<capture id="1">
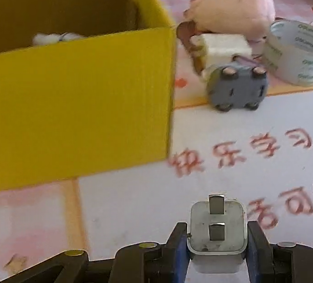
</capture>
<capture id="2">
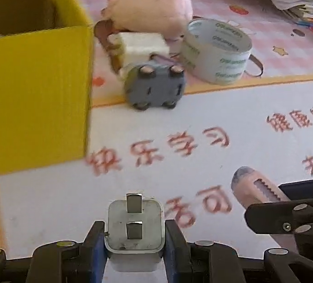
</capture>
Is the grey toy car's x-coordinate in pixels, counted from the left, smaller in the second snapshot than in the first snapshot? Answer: yes
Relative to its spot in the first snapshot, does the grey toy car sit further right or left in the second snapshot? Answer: left
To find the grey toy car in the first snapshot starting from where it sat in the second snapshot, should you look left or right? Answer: right
